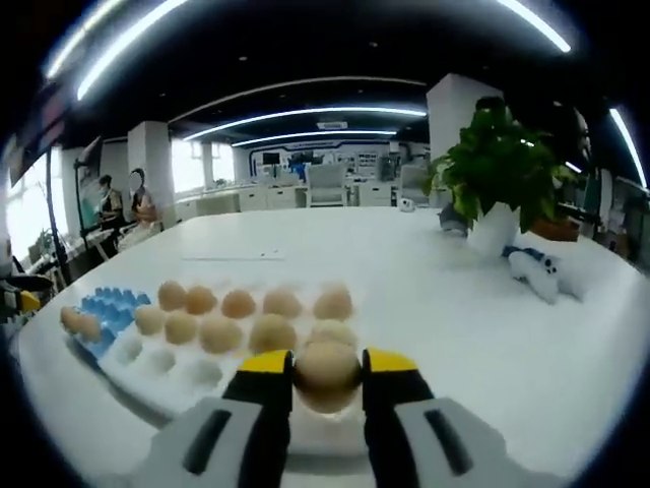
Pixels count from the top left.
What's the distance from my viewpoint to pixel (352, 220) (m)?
0.721 m
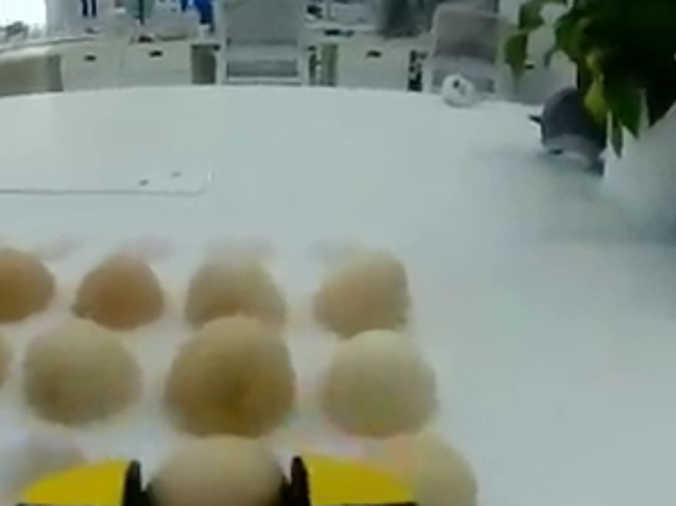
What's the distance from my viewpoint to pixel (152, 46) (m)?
2.239 m
